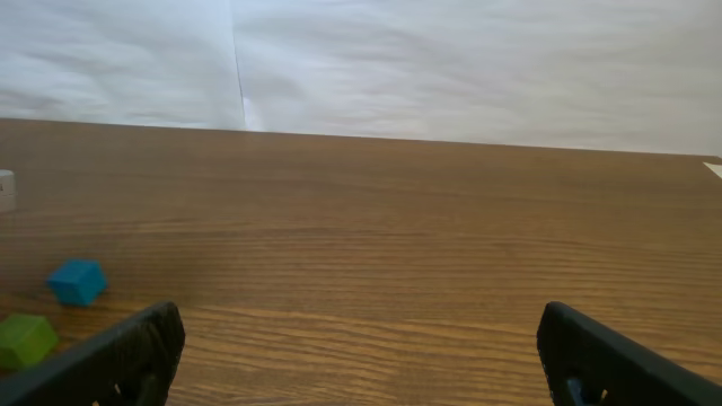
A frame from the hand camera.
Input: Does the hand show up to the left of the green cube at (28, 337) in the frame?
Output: no
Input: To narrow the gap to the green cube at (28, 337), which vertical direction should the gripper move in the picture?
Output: down
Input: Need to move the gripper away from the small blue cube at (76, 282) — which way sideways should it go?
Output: right
